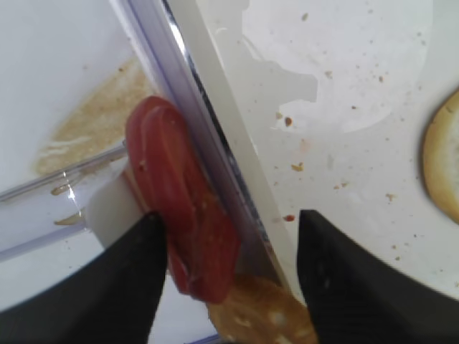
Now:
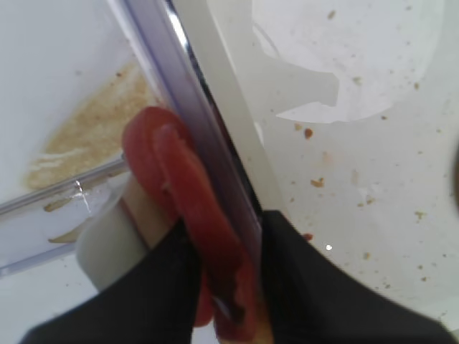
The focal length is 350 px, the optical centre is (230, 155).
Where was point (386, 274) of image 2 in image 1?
hidden
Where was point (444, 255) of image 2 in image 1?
[415, 236]
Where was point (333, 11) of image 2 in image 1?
[306, 14]
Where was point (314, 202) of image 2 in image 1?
[295, 185]
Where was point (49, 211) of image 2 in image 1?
[56, 194]
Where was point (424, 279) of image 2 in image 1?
[397, 258]
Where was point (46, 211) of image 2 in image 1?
[53, 194]
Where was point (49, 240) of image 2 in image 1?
[54, 222]
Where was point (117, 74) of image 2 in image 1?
[119, 69]
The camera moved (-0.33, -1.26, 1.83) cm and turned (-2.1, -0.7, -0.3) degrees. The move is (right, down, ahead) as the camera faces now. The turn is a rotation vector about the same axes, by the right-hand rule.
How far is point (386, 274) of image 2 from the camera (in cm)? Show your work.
Same point in image 1: hidden, so can't triangulate
Depth by eye ≈ 18.2 cm
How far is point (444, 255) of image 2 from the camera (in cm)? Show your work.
Same point in image 1: (415, 236)
Lens distortion: small
Corrected for the turn = (415, 236) rotated by (2.1, 0.7, 0.3) degrees = (419, 224)
Parallax in y = 224 − 255 = -31 px
Pixels from centre = 224 − 155 = 69 px
Depth = (focal length × move down − pixels from centre × move ahead) / parallax = (350 × (-1.26) − 69 × 1.83) / (-31) = (-441 − 126.27) / (-31) = -567.27 / (-31) = 18.3 cm
